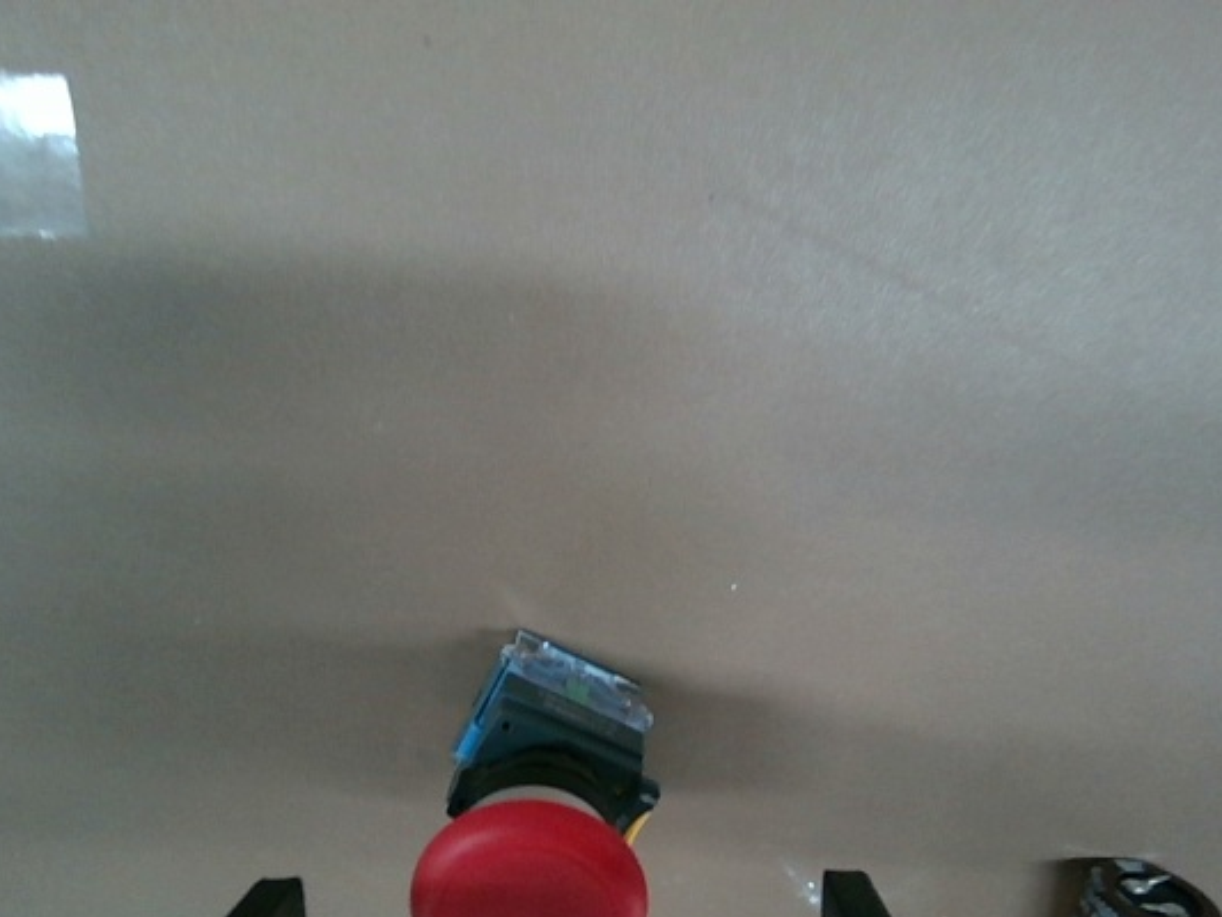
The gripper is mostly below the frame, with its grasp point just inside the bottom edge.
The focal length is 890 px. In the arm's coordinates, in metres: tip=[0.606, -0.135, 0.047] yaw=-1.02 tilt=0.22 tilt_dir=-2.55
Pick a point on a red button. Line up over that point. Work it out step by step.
Red button: at (528, 888)
Where the gripper would land: (568, 896)
Gap right in the picture ≈ -0.004 m
Gap up in the picture ≈ 0.018 m
Picture right, in the arm's axes = (cos(yaw), sin(yaw)) = (cos(-1.02), sin(-1.02)) = (0.523, -0.852)
Picture up, in the arm's axes = (-sin(yaw), cos(yaw)) = (0.852, 0.523)
Move = gap right × picture right + gap up × picture up = -0.004 × (0.523, -0.852) + 0.018 × (0.852, 0.523) = (0.013, 0.013) m
Goal = tip + move = (0.606, -0.135) + (0.013, 0.013) = (0.619, -0.122) m
Length of the move = √(0.013² + 0.013²) = 0.018 m
Lined up already (within 0.02 m)? 0.018 < 0.02, so yes
